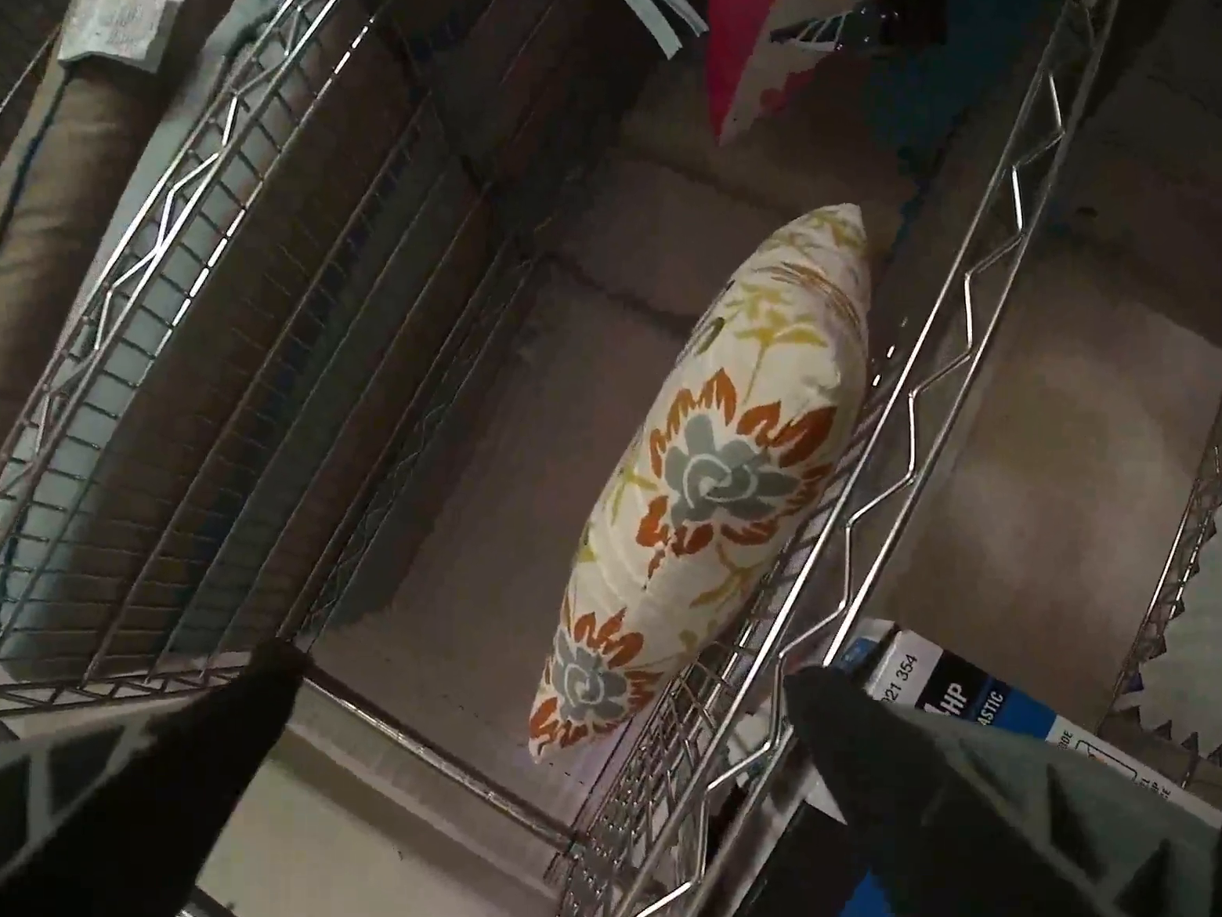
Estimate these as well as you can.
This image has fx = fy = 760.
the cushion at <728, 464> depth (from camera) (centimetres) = 32.9
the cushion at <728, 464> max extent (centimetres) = 40.0
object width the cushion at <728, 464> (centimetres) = 9.2
